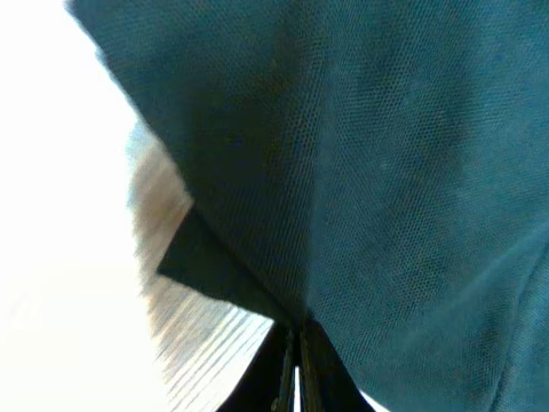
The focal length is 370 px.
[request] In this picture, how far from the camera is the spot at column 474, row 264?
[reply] 12.1 cm
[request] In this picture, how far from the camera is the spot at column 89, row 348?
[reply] 12.0 cm
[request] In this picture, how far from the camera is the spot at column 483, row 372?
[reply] 13.5 cm
